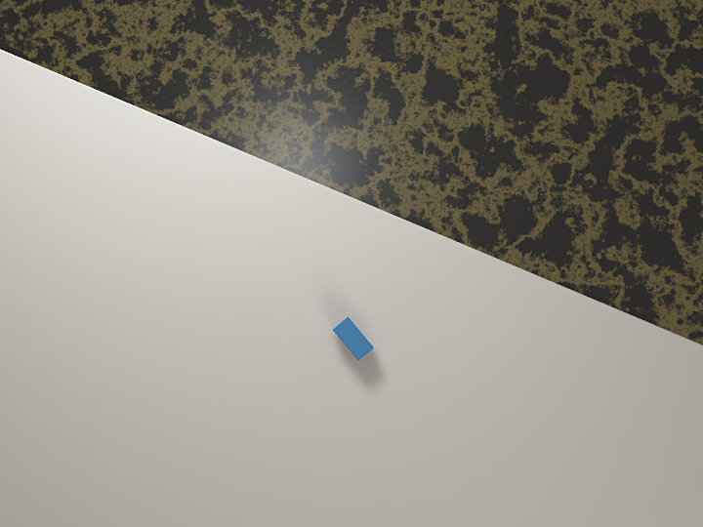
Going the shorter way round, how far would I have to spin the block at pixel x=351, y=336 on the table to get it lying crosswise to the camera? 50°.
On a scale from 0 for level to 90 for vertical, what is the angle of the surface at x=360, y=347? 0°.
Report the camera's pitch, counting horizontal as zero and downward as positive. 85°.
